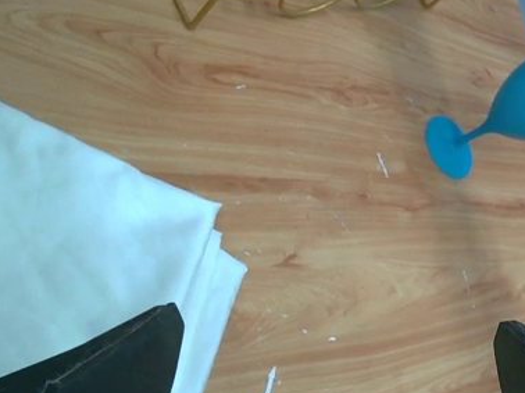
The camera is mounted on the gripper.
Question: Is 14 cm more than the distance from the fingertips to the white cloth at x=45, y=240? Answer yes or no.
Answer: no

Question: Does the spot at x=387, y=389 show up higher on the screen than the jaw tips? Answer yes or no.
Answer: no

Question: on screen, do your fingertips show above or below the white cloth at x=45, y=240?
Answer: below

